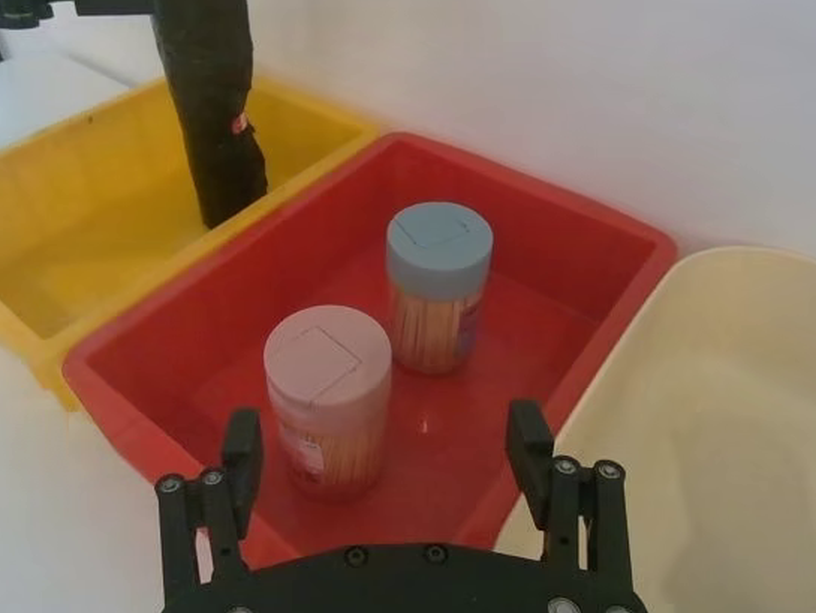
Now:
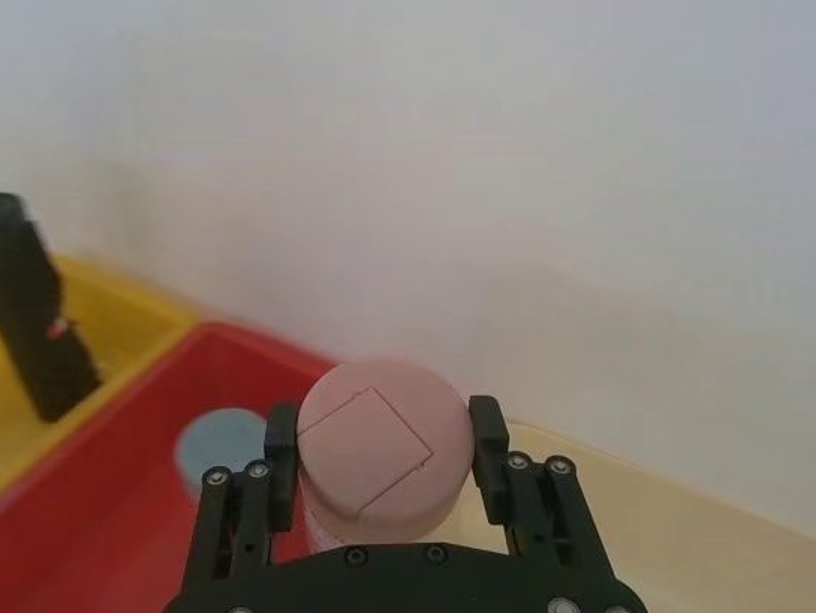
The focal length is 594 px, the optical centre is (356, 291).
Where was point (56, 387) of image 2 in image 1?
[229, 189]
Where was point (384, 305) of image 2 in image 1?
[618, 102]
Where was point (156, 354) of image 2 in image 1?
[341, 155]
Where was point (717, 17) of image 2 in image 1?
out of view
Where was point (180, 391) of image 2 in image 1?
[361, 200]
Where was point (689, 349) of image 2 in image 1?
out of view
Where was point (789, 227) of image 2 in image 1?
out of view
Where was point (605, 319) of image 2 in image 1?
out of view
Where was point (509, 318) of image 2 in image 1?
[796, 107]
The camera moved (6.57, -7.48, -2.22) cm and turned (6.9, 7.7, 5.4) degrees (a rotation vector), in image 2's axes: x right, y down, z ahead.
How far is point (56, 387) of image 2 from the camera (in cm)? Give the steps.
Match in image 1: (229, 189)
Lens distortion: small
Without the rotation = (229, 189) rotated by (-6.9, -7.7, -5.4) degrees = (139, 275)
Parallax in y = 275 − 387 = -112 px
Pixels from centre = 275 − 291 = -16 px
Depth = (focal length × move down − pixels from centre × move ahead) ÷ parallax = (594 × (-7.48) − (-16) × (-2.22)) ÷ (-112) = (-4443.12 − 35.52) ÷ (-112) = -4478.64 ÷ (-112) = 40.0 cm
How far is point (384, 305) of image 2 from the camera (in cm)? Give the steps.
Match in image 1: (618, 102)
Lens distortion: small
Without the rotation = (618, 102) rotated by (-6.9, -7.7, -5.4) degrees = (507, 167)
Parallax in y = 167 − 305 = -138 px
Pixels from centre = 167 − 291 = -124 px
Depth = (focal length × move down − pixels from centre × move ahead) ÷ parallax = (594 × (-7.48) − (-124) × (-2.22)) ÷ (-138) = (-4443.12 − 275.28) ÷ (-138) = -4718.4 ÷ (-138) = 34.2 cm
